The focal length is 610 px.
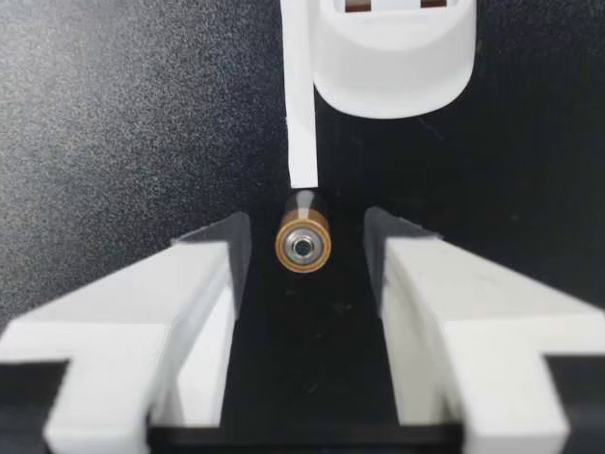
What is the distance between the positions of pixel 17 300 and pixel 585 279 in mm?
188

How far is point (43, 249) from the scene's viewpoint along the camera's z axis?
20.2cm

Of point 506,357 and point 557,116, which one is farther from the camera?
point 557,116

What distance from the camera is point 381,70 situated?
0.564 feet

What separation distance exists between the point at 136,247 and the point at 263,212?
4.4cm

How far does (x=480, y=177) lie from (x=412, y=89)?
0.039 meters

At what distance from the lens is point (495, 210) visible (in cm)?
19.6

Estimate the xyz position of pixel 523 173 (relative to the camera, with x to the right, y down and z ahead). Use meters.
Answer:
(0.070, -0.017, 0.194)

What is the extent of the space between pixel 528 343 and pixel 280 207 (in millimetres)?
139

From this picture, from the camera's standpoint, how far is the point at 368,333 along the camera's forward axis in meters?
0.206

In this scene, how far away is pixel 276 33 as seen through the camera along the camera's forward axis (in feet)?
0.616

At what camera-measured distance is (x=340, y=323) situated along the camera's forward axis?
206 mm

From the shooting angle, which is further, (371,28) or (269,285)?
(269,285)

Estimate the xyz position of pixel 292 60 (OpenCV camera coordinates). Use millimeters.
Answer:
(-3, -51, 189)

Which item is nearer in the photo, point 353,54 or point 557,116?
point 353,54

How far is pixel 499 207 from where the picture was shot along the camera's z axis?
196 millimetres

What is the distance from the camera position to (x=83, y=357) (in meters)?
0.063

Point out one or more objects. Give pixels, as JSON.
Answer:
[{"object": "loose battery", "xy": [303, 244]}]
